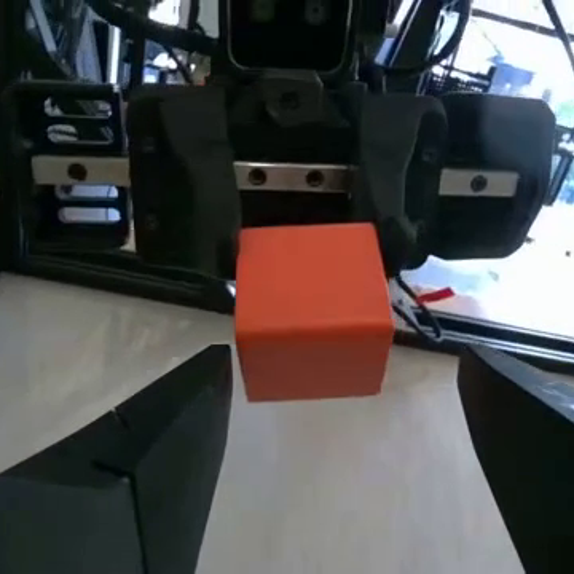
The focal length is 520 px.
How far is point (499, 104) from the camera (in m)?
0.183
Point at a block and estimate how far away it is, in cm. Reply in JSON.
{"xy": [314, 324], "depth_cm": 9.7}
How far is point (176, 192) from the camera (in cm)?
16.0
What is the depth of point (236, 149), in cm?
17.9
